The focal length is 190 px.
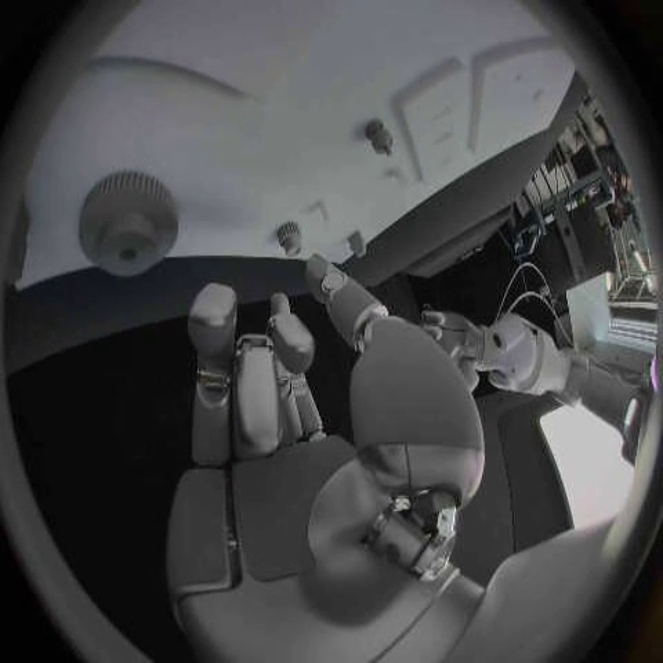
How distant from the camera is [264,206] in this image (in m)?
0.127

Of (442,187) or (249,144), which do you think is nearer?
(249,144)

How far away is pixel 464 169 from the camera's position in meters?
0.165

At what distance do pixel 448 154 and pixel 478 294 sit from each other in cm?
268.9

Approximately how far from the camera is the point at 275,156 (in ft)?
0.305

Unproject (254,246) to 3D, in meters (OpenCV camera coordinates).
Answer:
(-0.068, -0.066, 0.167)

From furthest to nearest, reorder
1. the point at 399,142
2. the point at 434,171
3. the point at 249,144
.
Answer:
the point at 434,171 → the point at 399,142 → the point at 249,144

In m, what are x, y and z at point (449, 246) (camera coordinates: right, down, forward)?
(0.624, -0.343, 0.780)

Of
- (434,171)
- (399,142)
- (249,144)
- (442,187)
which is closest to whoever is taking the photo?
(249,144)

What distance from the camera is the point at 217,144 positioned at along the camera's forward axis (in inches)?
2.66

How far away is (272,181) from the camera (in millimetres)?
110

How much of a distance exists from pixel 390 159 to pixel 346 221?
0.264 feet

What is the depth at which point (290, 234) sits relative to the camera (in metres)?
0.158

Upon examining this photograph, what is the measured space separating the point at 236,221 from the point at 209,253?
0.038m

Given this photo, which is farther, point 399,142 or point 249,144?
point 399,142

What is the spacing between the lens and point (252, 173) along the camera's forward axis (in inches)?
3.76

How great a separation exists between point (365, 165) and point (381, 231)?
15.0 centimetres

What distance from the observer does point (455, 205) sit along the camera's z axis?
0.278m

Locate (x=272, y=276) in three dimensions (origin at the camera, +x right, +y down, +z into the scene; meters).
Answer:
(-0.077, -0.065, 0.264)

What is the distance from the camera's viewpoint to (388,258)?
1.570 ft

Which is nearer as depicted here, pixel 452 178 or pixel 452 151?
pixel 452 151

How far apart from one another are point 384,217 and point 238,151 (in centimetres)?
20.3

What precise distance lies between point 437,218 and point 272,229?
0.347m
